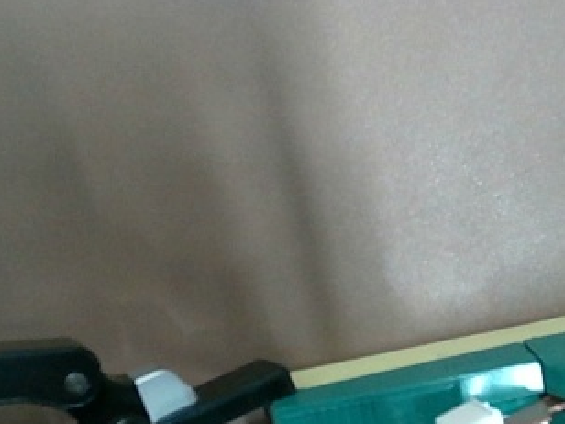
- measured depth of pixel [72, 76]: 19.9 cm.
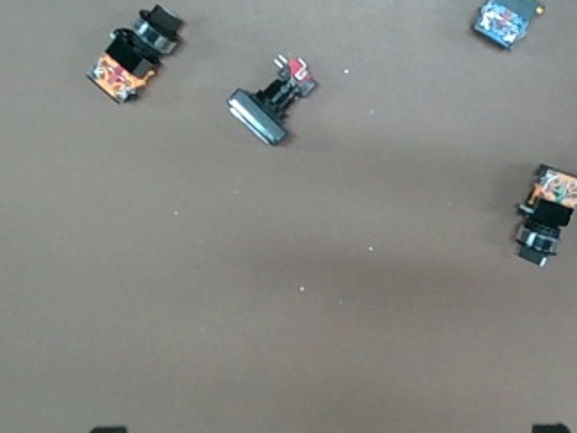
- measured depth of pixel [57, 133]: 58.0 cm.
